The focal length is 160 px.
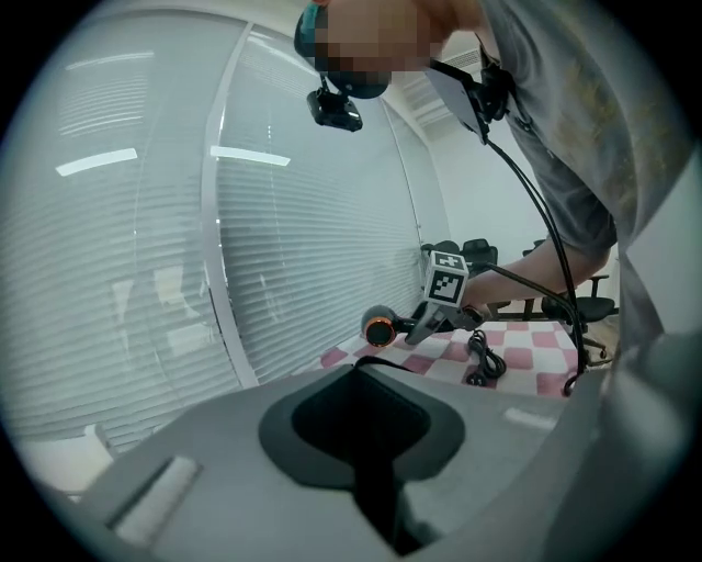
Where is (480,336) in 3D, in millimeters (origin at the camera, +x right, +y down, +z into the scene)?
(314, 135, 337)

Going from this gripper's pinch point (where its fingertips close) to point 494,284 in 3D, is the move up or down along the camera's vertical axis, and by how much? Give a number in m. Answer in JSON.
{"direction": "up", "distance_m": 0.048}

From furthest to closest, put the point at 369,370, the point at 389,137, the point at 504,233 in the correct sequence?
1. the point at 504,233
2. the point at 389,137
3. the point at 369,370

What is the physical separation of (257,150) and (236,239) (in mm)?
269

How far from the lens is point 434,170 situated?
5.529 ft

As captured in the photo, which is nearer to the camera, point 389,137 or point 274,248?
point 274,248

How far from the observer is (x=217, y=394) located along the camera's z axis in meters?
0.262

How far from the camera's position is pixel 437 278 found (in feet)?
0.862

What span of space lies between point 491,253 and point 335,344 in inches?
77.44

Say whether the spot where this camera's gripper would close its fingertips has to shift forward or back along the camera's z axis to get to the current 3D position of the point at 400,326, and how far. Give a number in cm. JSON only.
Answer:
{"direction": "forward", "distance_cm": 24.2}

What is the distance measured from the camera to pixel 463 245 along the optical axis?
1713 millimetres

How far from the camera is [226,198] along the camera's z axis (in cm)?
30.8

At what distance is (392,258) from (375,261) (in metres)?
0.137

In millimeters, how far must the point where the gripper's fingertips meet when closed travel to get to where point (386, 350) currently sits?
354

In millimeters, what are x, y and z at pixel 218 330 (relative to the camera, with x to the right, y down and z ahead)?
(-290, 106, 290)

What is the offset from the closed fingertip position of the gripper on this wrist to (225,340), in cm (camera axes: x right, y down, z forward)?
(-27.9, 7.2, 17.7)

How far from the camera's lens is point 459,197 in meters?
1.651

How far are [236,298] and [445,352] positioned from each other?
507 millimetres

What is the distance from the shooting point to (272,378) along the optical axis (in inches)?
14.33

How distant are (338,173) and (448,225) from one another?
5.556 feet

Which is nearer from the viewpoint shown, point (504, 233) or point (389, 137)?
point (389, 137)

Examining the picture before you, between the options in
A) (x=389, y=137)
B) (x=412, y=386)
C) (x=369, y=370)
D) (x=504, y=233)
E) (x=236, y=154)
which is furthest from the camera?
(x=504, y=233)

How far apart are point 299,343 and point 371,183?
730mm

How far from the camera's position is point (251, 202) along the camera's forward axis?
0.354 metres

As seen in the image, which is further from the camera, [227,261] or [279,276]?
[279,276]

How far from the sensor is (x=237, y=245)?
0.333 m

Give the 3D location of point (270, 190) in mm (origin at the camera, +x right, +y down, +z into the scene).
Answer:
(-226, -249, 387)
